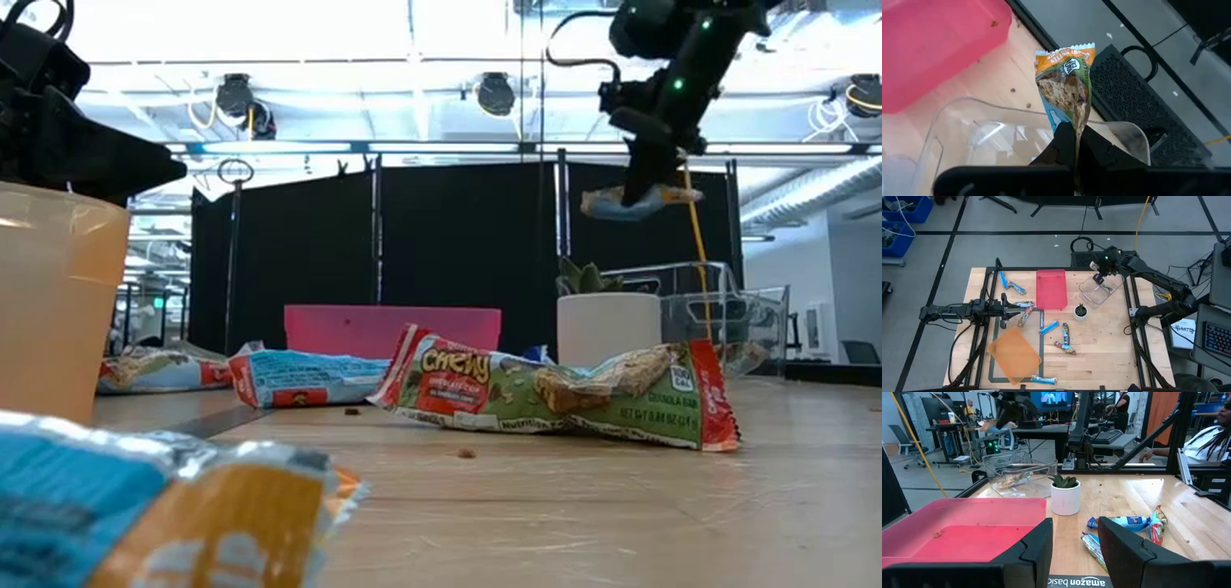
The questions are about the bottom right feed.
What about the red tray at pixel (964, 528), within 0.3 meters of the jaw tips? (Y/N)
N
